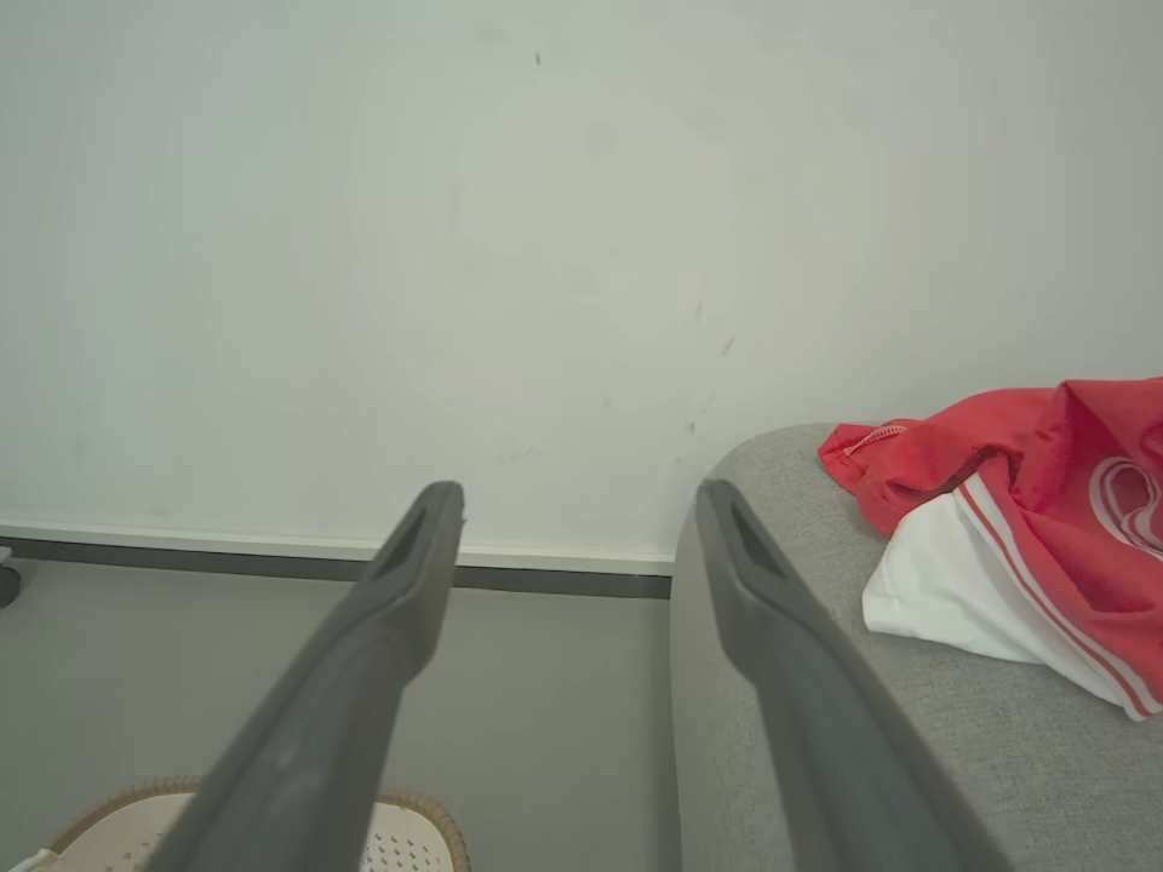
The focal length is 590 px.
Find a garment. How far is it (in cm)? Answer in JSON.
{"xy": [1113, 516], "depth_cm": 27.7}
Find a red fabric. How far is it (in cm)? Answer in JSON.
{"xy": [1032, 437], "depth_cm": 28.4}
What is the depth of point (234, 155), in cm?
53.9
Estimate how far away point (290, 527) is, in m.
0.763
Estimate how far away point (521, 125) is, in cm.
50.6
